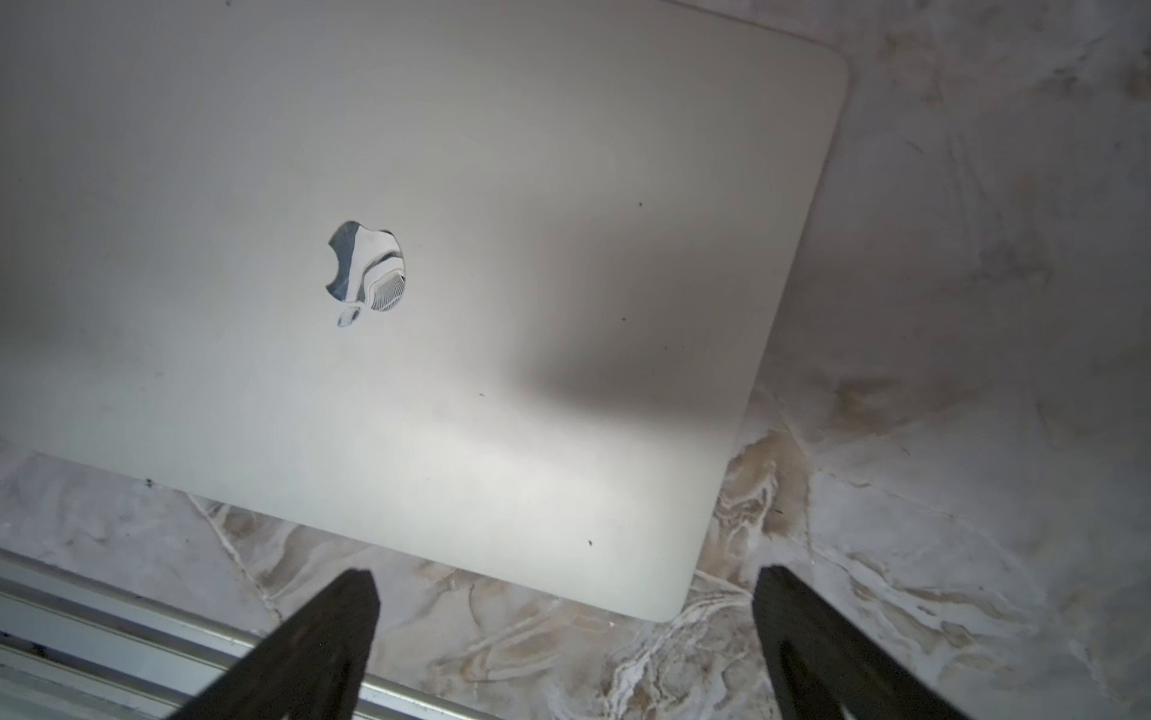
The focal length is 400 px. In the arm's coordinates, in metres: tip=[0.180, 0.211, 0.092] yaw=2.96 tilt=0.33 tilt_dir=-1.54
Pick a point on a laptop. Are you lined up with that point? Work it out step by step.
Laptop: at (397, 251)
Going straight down, the gripper lands at: (582, 455)
Error right in the image ≈ -0.073 m
Error up in the image ≈ 0.079 m
Image right, in the arm's axes = (cos(yaw), sin(yaw)) = (cos(2.96), sin(2.96)) = (-0.984, 0.181)
Image up, in the arm's axes = (-sin(yaw), cos(yaw)) = (-0.181, -0.984)
Move = error right × image right + error up × image up = -0.073 × (-0.984, 0.181) + 0.079 × (-0.181, -0.984) = (0.058, -0.091) m
New position = tip + move = (0.180, 0.211) + (0.058, -0.091) = (0.238, 0.120) m
Distance to move = √(0.058² + (-0.091)²) = 0.108 m
Lined up (within 0.02 m)? 0.108 ≥ 0.02, so no
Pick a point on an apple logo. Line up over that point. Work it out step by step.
Apple logo: at (369, 281)
Going straight down, the gripper lands at: (582, 455)
Error right in the image ≈ -0.087 m
Error up in the image ≈ 0.068 m
Image right, in the arm's axes = (cos(yaw), sin(yaw)) = (cos(2.96), sin(2.96)) = (-0.984, 0.181)
Image up, in the arm's axes = (-sin(yaw), cos(yaw)) = (-0.181, -0.984)
Move = error right × image right + error up × image up = -0.087 × (-0.984, 0.181) + 0.068 × (-0.181, -0.984) = (0.073, -0.083) m
New position = tip + move = (0.180, 0.211) + (0.073, -0.083) = (0.253, 0.128) m
Distance to move = √(0.073² + (-0.083)²) = 0.111 m
Lined up already (within 0.02 m)? 0.111 ≥ 0.02, so no
